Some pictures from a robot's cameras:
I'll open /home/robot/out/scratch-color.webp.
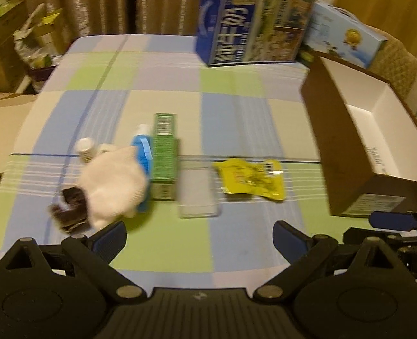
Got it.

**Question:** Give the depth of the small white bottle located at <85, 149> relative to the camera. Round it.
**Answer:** 30 cm

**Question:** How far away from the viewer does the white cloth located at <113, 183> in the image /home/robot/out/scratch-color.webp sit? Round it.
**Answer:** 27 cm

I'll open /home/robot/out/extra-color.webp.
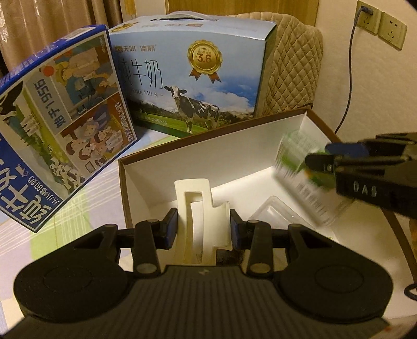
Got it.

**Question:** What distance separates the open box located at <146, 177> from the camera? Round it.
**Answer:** 21 cm

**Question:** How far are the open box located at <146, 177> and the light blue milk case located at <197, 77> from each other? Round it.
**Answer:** 14 cm

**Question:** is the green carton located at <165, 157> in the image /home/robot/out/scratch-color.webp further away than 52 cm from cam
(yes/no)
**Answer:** No

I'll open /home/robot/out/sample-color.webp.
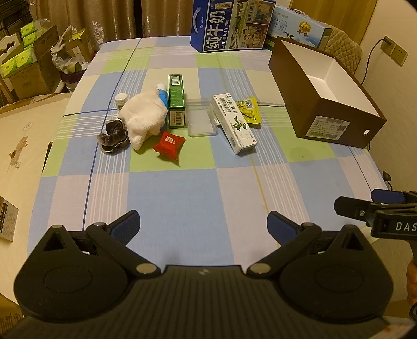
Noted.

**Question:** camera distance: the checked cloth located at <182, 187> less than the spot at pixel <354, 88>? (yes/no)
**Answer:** Yes

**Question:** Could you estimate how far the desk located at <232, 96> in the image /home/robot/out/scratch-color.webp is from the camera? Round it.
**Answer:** 48 cm

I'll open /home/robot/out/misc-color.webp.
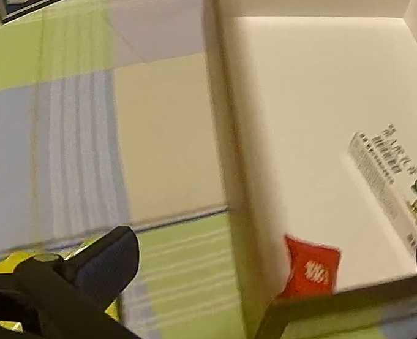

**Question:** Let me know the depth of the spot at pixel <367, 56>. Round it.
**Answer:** 45 cm

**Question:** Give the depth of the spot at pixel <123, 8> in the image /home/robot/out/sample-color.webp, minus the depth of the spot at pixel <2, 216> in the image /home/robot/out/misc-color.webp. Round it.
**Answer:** 71 cm

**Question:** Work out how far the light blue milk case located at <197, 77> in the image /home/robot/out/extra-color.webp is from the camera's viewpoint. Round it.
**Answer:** 24 cm

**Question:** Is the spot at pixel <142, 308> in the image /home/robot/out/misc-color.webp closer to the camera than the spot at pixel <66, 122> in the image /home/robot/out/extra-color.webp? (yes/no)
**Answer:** No

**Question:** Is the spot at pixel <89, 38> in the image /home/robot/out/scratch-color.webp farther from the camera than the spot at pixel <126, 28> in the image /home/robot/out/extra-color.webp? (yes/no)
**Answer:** Yes

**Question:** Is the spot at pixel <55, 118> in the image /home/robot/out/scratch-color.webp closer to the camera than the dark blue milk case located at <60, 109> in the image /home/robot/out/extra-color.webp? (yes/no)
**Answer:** No

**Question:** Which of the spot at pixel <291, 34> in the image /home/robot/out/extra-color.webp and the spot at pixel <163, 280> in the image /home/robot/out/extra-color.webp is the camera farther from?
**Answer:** The spot at pixel <291, 34> in the image /home/robot/out/extra-color.webp

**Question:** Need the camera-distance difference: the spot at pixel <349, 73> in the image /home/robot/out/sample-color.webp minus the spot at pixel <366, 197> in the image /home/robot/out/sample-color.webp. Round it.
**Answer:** 12 cm

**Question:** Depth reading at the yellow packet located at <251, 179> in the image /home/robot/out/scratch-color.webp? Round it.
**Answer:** 35 cm

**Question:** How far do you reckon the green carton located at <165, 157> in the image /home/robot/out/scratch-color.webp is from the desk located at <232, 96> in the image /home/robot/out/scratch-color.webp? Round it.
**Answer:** 25 cm

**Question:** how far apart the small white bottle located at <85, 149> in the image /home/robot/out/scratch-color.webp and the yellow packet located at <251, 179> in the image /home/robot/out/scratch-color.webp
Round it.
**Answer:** 24 cm

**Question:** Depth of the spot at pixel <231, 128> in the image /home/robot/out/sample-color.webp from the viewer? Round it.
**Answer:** 35 cm

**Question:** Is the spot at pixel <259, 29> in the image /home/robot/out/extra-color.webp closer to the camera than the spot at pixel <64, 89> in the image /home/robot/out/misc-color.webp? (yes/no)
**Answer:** Yes

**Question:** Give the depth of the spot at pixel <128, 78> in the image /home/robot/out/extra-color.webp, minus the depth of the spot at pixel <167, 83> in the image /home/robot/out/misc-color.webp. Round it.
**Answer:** -14 cm

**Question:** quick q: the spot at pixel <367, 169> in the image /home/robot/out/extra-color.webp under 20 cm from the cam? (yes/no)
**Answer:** Yes

